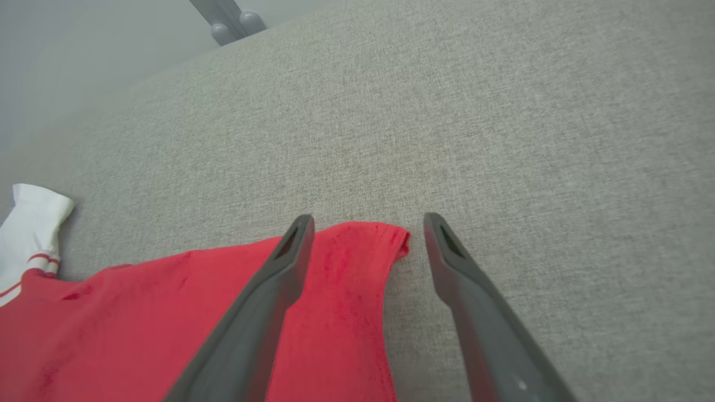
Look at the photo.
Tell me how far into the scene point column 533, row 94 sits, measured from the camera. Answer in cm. 15.1 centimetres.
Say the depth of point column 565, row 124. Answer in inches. 5.5 inches.
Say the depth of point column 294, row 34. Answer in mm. 237 millimetres.
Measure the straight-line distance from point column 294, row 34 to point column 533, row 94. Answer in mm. 194 millimetres.
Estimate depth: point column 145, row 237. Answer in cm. 18.8 centimetres.
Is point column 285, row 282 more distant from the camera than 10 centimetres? No.
